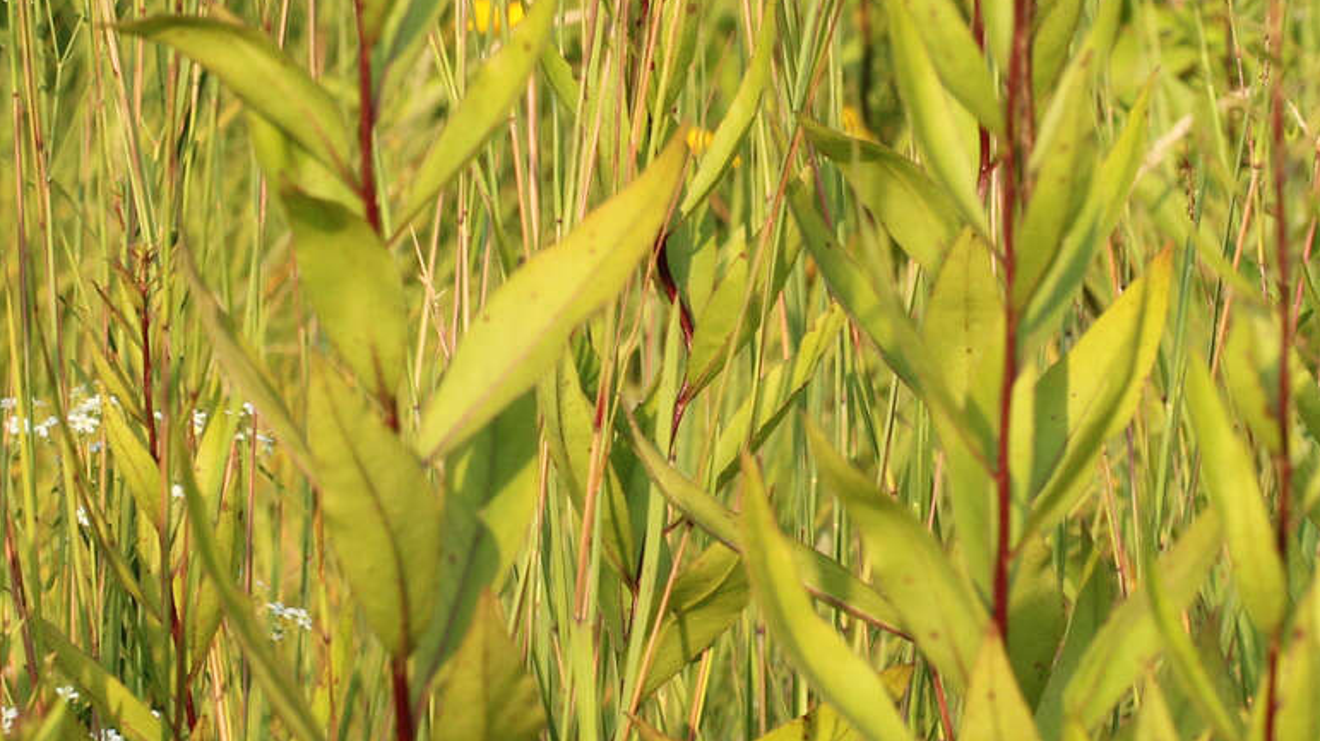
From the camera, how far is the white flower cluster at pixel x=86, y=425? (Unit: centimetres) From the viewpoint of this photo, the white flower cluster at pixel x=86, y=425 is 140.9 centimetres away.
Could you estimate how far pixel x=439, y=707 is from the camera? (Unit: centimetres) Along the camera's viewing axis, pixel x=439, y=707 is 96.6 centimetres out.
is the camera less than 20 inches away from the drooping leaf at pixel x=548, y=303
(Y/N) N
